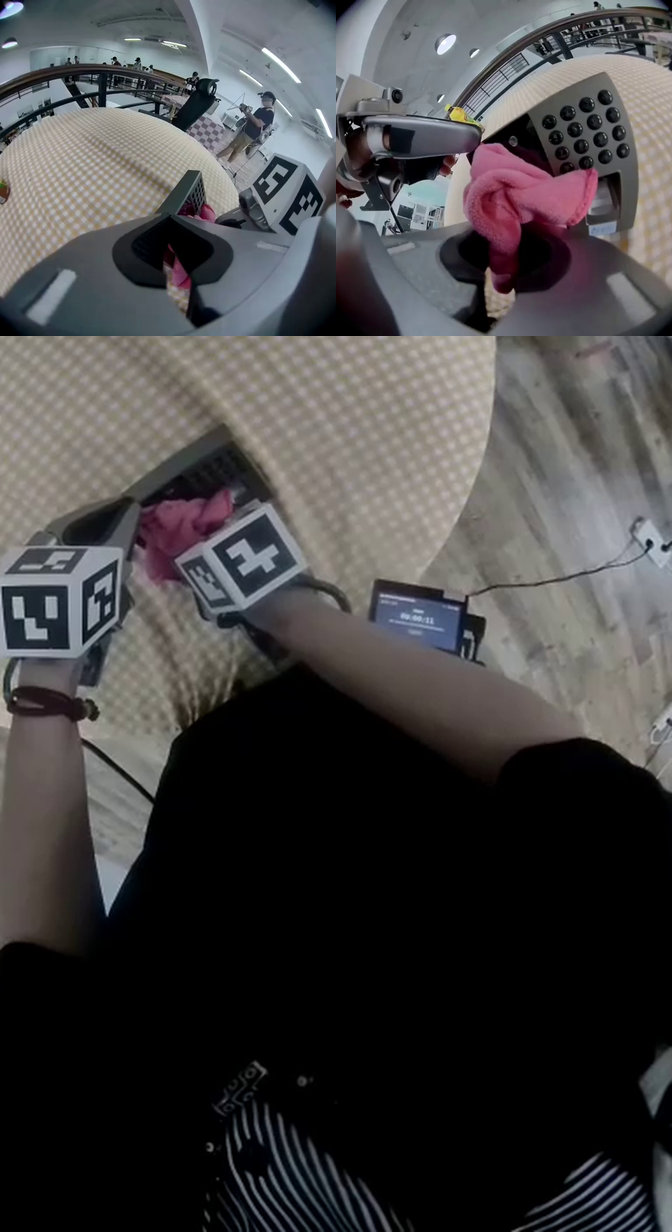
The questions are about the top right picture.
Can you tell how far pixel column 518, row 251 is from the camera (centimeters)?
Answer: 6.7
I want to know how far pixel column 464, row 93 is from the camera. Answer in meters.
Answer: 0.745
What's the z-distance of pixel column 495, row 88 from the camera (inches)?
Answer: 214.4
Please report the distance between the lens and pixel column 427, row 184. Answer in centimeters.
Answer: 151.1
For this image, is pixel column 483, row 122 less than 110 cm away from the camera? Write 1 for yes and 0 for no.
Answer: 1
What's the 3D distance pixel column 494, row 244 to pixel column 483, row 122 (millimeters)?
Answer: 697
